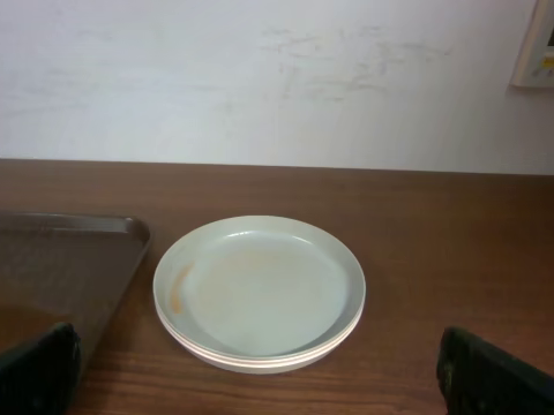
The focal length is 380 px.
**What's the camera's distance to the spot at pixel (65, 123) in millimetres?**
595 millimeters

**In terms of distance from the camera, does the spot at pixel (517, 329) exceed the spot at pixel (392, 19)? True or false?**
false

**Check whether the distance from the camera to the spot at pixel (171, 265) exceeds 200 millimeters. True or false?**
true

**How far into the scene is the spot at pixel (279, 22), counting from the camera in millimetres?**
519 millimeters

